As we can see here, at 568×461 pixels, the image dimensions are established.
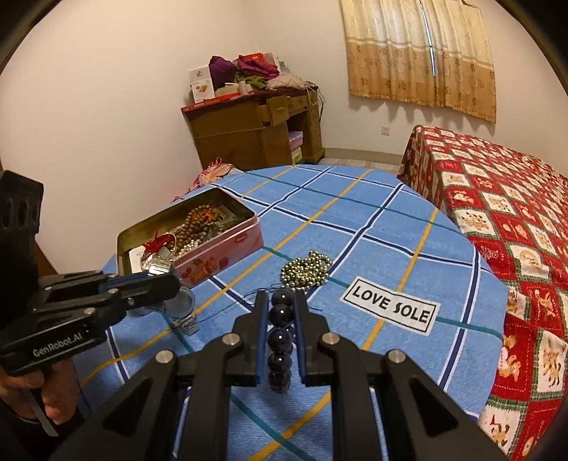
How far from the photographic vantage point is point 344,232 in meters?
0.280

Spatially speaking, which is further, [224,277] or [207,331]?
[224,277]

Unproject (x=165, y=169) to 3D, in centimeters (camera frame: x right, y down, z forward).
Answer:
(-71.6, -46.9, 121.9)

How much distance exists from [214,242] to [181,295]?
0.312ft

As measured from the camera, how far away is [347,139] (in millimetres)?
1981

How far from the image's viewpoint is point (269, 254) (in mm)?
276

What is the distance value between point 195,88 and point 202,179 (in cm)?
63.3

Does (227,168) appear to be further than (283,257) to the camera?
Yes

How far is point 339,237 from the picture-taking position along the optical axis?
0.274 m

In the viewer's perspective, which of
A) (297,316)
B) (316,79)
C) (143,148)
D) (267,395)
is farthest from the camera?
(316,79)

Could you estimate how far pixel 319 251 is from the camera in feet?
0.861

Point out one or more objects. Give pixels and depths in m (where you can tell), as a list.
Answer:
- dark bead bracelet (280,337)
- watch (181,305): 0.161 m
- tin (220,255): 0.257 m

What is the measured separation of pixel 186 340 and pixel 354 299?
6.81 inches

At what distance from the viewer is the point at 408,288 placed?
18.9 cm

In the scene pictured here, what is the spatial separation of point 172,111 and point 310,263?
1434 millimetres

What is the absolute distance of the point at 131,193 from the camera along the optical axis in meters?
1.043

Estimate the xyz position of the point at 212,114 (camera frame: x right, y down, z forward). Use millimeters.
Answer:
(-405, -801, 1155)

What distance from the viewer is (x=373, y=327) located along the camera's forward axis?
0.173m
